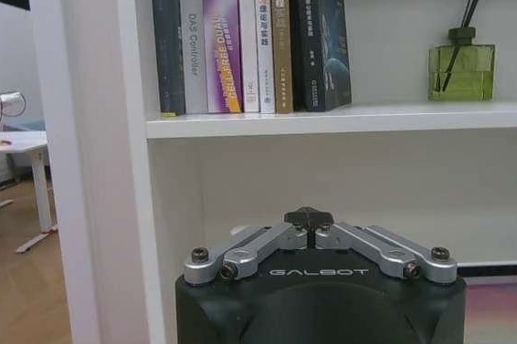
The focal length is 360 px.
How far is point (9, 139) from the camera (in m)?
2.954
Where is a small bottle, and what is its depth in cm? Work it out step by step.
Position in the image: (463, 79)
Endpoints: (429, 64), (493, 64)
Size in pixels = 493 − 429 = 64 px
Actual size ≈ 10.0 cm
Distance = focal length × actual size / size in pixels = 360 × 10.0 / 64 = 56.2 cm
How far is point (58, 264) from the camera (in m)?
2.348
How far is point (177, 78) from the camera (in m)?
0.441
